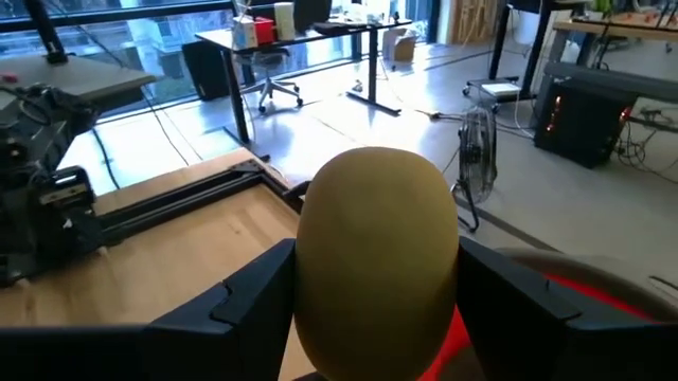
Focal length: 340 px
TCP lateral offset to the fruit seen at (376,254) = Left: 0.3 centimeters
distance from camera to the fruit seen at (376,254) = 8.5 centimeters
